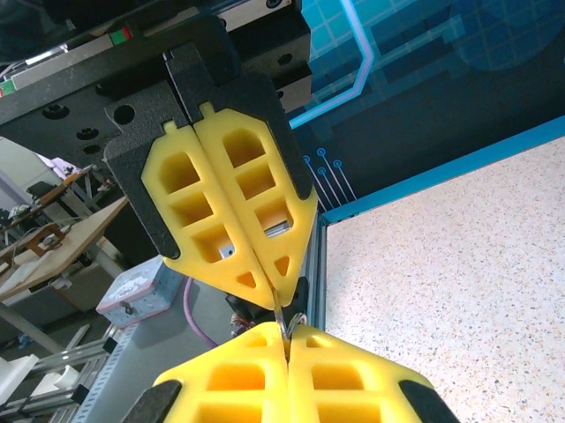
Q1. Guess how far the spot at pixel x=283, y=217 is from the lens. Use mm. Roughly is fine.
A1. It's about 110 millimeters away.

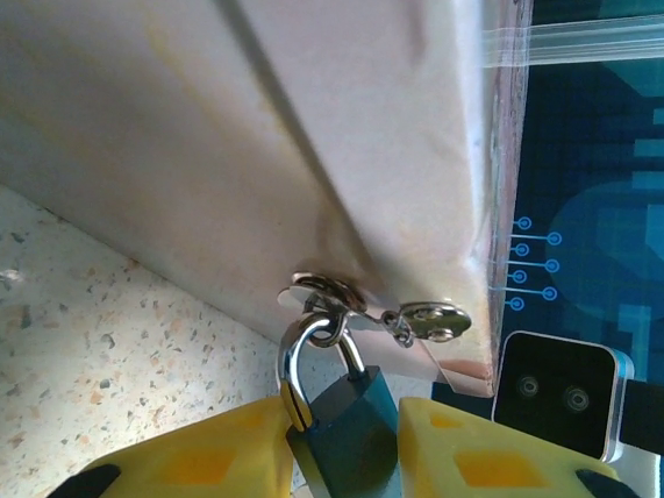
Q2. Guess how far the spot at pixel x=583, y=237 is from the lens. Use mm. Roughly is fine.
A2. It's about 585 millimeters away.

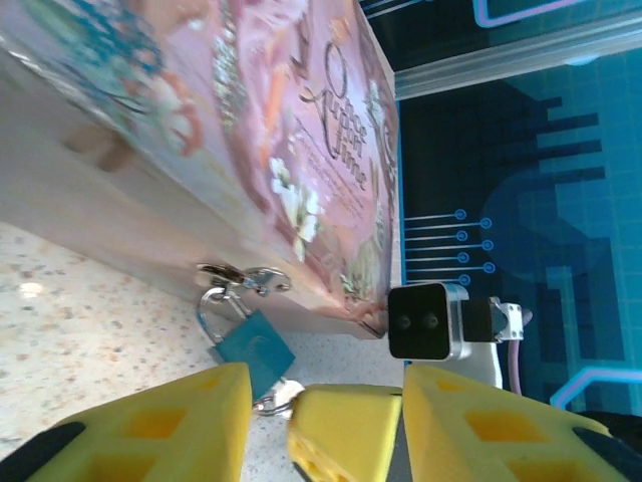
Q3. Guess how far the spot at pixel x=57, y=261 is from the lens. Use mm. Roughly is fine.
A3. It's about 146 millimeters away.

